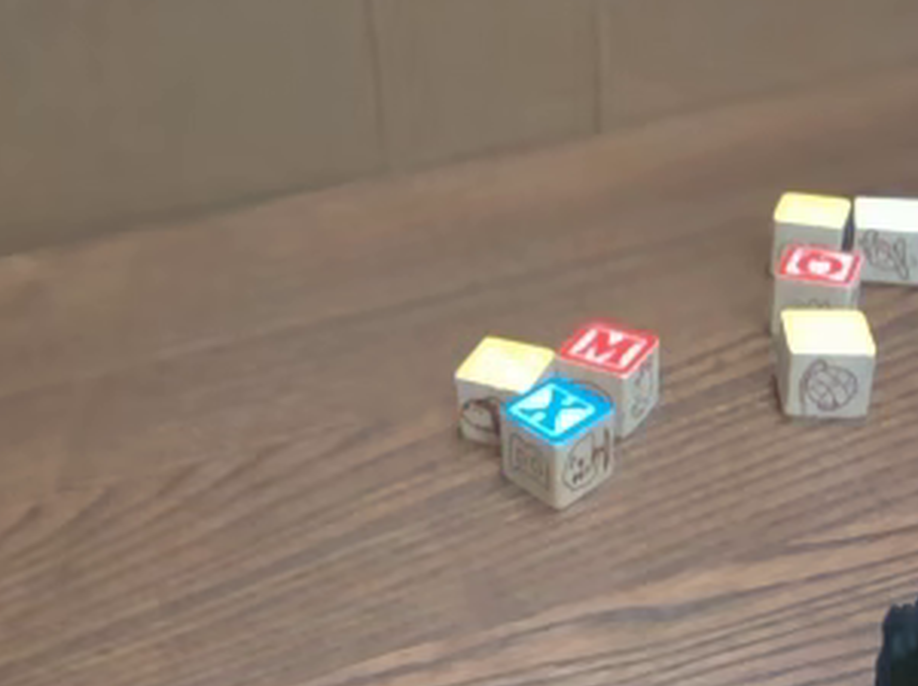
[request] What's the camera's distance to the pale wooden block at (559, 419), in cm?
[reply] 34.6 centimeters.
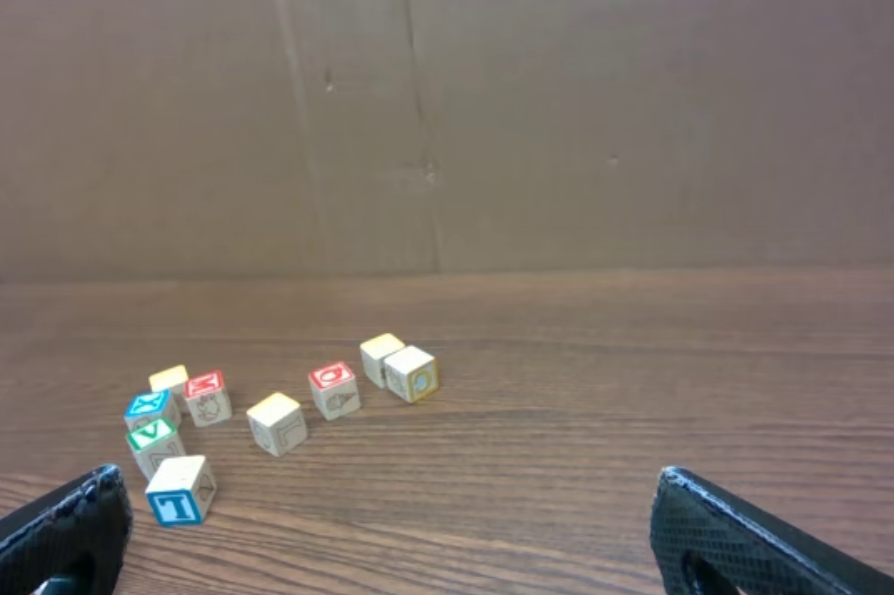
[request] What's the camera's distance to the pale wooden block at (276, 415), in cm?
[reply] 39.2 centimeters.
